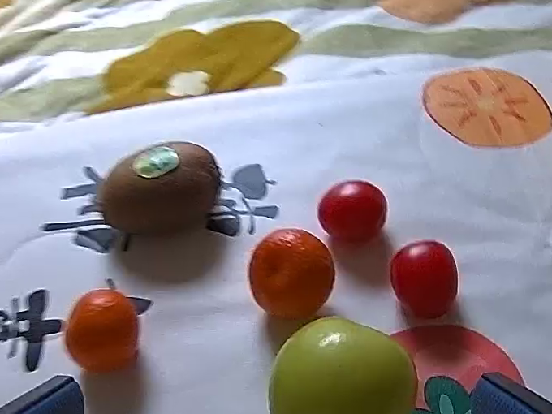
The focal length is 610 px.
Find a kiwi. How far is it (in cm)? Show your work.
Position in the image: (163, 187)
Edges: (97, 195), (220, 181)
Size in pixels = √((220 - 97)² + (195 - 181)²) = 124 px
Real size ≈ 6.4 cm
Depth = focal length × real size / size in pixels = 610 × 6.4 / 124 = 31.5 cm
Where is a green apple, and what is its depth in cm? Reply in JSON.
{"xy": [343, 385], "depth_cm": 20.3}
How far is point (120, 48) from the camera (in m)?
0.81
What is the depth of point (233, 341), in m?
0.27
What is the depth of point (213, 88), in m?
0.71
